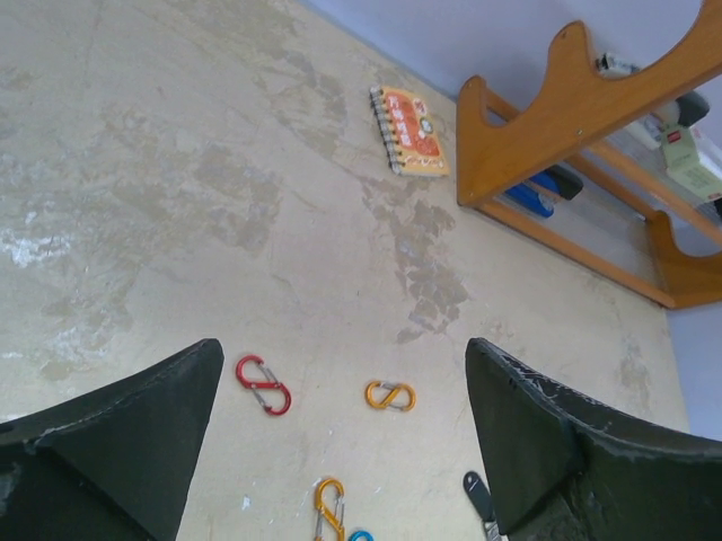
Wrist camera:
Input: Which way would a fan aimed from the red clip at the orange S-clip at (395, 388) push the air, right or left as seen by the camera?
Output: right
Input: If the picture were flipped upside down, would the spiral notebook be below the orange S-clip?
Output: yes
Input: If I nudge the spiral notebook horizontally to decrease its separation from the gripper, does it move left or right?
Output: left
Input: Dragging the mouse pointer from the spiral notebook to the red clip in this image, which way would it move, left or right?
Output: left
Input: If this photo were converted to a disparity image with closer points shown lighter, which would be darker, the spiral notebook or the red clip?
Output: the spiral notebook
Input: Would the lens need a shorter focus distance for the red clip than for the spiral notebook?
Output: yes
